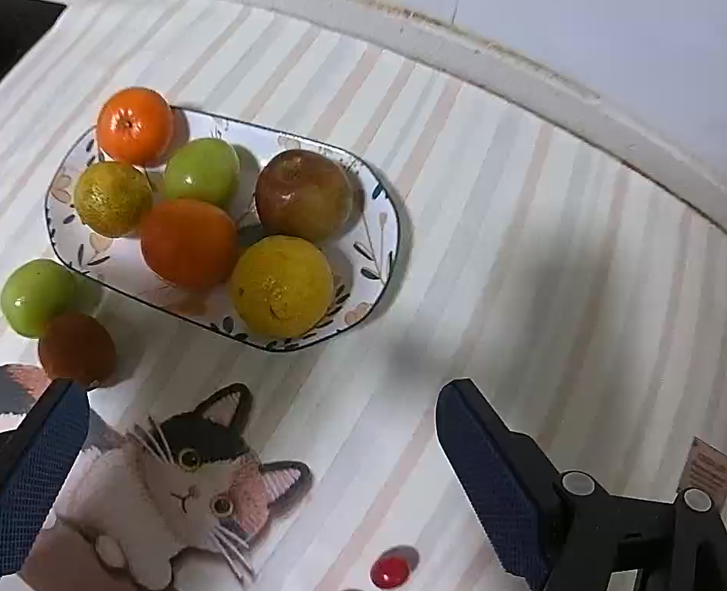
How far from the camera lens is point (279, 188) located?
0.288 m

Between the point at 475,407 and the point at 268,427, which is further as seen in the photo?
the point at 268,427

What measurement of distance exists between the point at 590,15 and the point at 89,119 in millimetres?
446

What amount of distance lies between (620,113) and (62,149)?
50.7 centimetres

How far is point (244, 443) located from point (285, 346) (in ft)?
0.239

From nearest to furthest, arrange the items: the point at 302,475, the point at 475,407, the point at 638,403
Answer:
1. the point at 475,407
2. the point at 302,475
3. the point at 638,403

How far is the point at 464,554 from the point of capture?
289mm

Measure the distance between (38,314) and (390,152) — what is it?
294 mm

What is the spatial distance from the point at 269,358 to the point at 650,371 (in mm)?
302

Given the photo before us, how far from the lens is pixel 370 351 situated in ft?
1.069

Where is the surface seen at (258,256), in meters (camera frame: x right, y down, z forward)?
(-0.060, -0.023, 0.271)

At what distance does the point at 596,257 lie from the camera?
0.361 m

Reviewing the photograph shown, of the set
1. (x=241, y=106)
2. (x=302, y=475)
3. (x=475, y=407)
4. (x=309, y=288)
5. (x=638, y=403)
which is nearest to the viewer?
(x=475, y=407)

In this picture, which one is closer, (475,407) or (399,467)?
(475,407)

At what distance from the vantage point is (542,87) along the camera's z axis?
0.369 metres

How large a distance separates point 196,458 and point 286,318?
11.9 cm

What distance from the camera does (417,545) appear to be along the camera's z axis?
0.946ft

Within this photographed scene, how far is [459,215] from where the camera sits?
362mm

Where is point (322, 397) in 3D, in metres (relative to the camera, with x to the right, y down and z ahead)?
(-0.025, 0.068, 0.314)

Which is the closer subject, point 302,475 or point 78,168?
point 302,475

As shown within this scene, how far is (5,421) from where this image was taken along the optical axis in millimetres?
283

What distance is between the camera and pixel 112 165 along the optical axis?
0.945 ft

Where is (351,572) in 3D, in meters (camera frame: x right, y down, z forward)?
(0.001, 0.183, 0.280)
